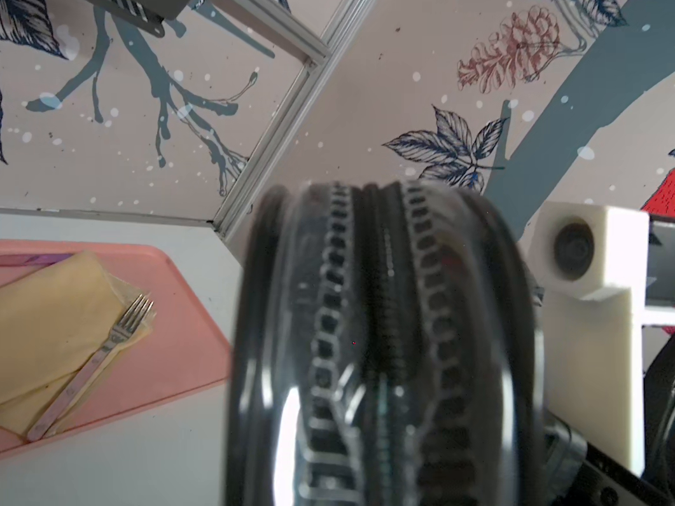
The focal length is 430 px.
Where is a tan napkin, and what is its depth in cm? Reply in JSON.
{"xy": [6, 348], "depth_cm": 43.5}
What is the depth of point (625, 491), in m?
0.129
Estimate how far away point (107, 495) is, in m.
0.403
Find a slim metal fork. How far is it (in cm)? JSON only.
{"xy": [133, 316], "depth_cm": 56.7}
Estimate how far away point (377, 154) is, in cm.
82.2
